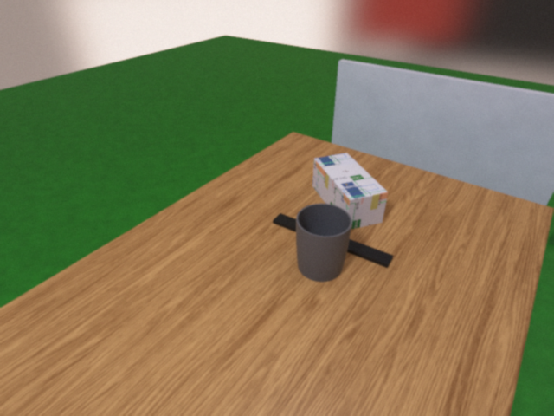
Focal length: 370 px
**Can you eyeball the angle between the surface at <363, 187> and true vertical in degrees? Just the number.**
90

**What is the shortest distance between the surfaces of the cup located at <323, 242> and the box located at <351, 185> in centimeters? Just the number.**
5.3

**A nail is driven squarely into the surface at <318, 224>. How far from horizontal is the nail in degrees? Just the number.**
2

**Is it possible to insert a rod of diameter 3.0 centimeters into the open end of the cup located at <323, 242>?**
yes

